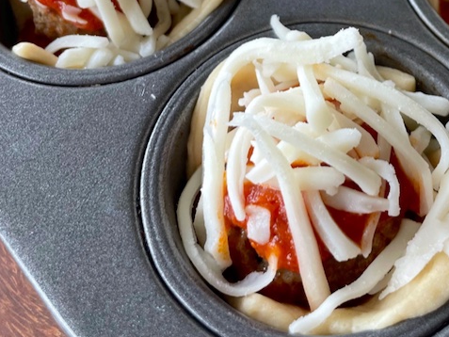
The distance separating the muffin cup cavity seen at (252,330) and the shredded cheese pile seen at (325,169) is roughly 2.2 centimeters.
The depth at the muffin cup cavity seen at (252,330) is 14.6 centimeters.
